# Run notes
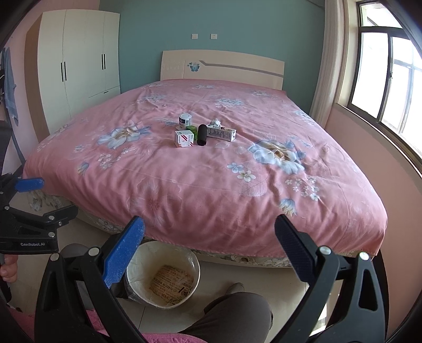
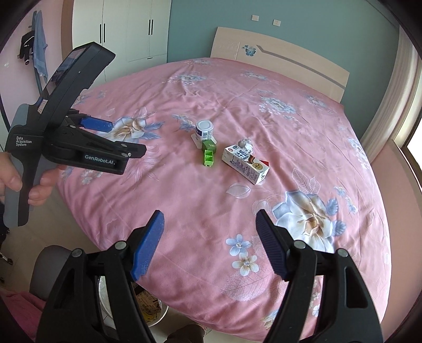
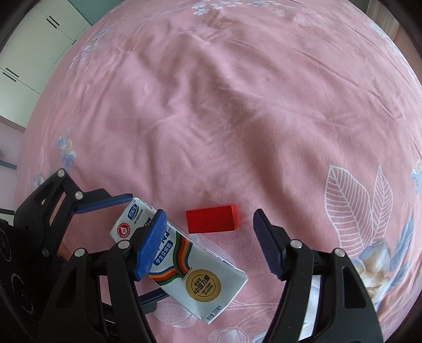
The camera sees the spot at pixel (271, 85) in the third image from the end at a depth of 6 feet.
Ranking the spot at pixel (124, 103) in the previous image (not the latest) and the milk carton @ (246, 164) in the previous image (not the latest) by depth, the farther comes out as the spot at pixel (124, 103) in the previous image (not the latest).
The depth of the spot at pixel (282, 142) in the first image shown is 2 feet.
